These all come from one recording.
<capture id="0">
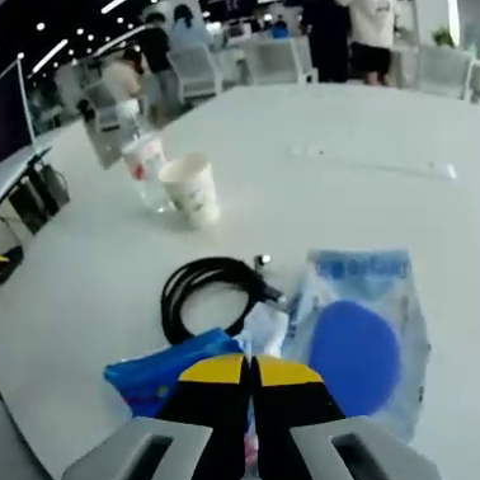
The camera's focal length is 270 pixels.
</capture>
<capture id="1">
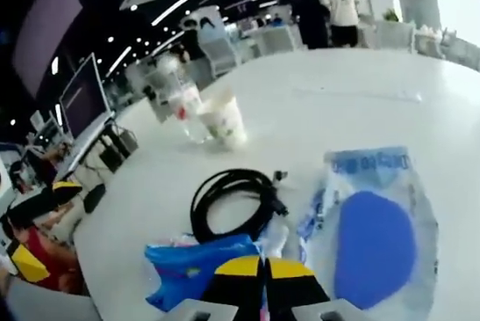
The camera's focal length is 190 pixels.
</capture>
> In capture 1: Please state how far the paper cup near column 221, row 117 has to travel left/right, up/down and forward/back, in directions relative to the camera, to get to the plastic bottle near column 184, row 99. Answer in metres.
Left 0.076 m, up 0.049 m, forward 0.028 m
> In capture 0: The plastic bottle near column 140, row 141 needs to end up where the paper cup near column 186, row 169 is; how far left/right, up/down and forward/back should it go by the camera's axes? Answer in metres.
Right 0.063 m, down 0.039 m, forward 0.015 m
